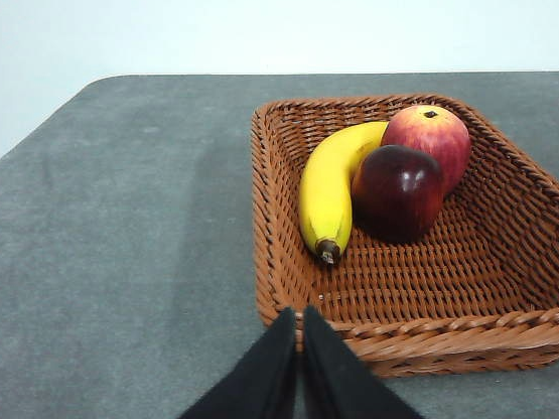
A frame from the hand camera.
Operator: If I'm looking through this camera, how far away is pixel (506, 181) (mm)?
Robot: 317 mm
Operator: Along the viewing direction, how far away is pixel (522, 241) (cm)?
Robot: 28.8 cm
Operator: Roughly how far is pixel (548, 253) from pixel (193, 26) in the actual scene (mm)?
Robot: 581 mm
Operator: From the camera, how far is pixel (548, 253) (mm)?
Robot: 266 mm
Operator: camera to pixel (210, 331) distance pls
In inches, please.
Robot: 10.7 in
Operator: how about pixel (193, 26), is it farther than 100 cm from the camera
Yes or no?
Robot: no
